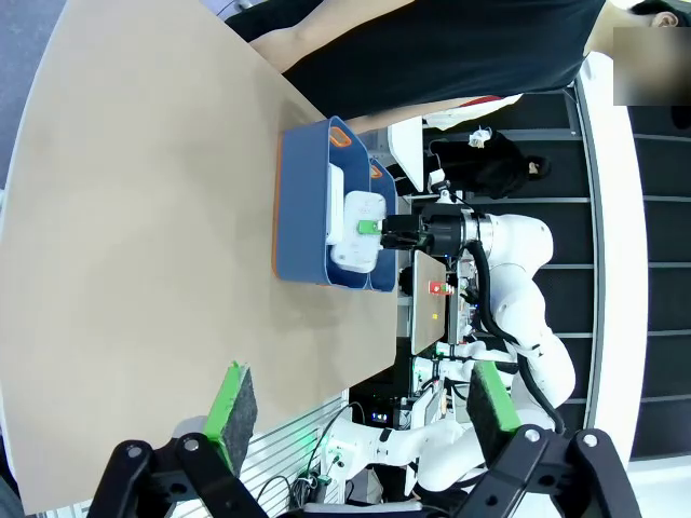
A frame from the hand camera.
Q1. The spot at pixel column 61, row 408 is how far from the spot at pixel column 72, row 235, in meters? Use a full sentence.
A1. The 3D distance between the spot at pixel column 72, row 235 and the spot at pixel column 61, row 408 comes to 0.156 m.

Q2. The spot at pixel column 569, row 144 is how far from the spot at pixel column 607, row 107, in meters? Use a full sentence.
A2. The 3D distance between the spot at pixel column 607, row 107 and the spot at pixel column 569, row 144 comes to 0.704 m.

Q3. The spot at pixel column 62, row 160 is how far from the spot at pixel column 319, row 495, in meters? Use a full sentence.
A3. The 3D distance between the spot at pixel column 319, row 495 and the spot at pixel column 62, row 160 comes to 1.026 m.

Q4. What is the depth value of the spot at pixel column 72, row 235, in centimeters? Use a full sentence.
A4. The distance from the camera to the spot at pixel column 72, row 235 is 29.2 cm.

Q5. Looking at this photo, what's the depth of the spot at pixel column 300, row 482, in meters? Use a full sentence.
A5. Seen from the camera, the spot at pixel column 300, row 482 lies at a depth of 0.934 m.

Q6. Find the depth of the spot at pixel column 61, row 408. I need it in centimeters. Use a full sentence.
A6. The spot at pixel column 61, row 408 sits 26.6 cm from the camera.

